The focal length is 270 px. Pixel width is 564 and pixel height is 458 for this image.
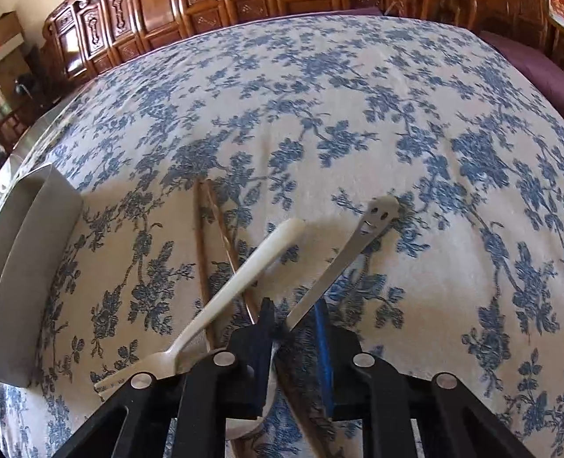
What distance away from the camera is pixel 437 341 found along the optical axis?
0.108m

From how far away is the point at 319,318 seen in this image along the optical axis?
10.9cm

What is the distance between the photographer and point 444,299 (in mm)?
119

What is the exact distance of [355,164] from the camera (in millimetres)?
179

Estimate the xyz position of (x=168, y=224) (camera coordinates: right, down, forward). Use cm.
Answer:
(-8.1, -0.4, 18.1)

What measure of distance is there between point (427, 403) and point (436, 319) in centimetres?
6.5

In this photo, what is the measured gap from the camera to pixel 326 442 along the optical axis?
0.093 m

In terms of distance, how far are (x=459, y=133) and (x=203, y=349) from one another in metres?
0.245

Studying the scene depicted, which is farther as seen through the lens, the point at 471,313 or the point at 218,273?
the point at 218,273

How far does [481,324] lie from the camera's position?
10.6cm

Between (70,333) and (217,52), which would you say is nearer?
(70,333)

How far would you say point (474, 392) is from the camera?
88mm

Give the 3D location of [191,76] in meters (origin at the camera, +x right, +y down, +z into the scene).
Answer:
(-0.134, -0.223, 0.336)

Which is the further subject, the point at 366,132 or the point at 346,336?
the point at 366,132

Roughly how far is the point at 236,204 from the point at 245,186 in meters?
0.016

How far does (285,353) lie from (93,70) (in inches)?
72.42

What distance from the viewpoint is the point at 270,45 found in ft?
1.160
